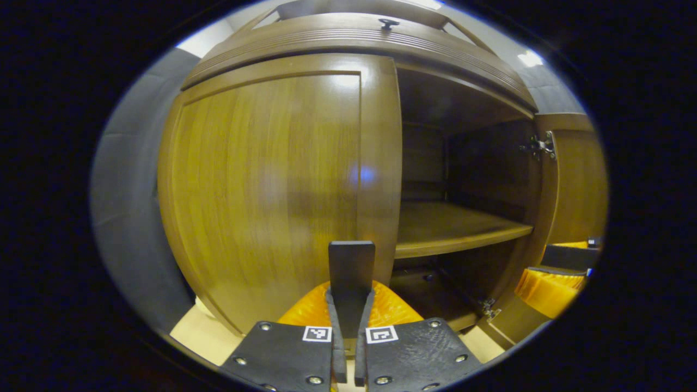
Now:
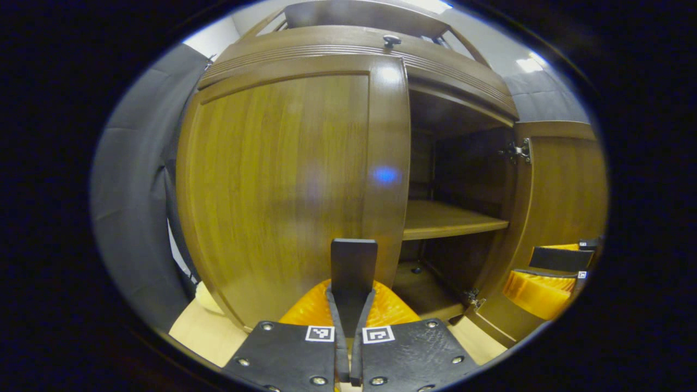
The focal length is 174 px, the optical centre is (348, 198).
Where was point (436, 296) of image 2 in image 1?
[448, 306]
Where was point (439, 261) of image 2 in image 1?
[453, 268]
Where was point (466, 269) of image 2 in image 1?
[483, 278]
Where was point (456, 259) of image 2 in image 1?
[472, 267]
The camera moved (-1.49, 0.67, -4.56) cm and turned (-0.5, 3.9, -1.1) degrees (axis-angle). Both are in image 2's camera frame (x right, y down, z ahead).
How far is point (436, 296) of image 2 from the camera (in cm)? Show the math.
Same point in image 1: (448, 306)
Lens distortion: too large to triangulate
Estimated depth ≈ 38.7 cm
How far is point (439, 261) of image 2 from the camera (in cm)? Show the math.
Same point in image 1: (453, 268)
Lens distortion: too large to triangulate
Estimated depth ≈ 49.4 cm
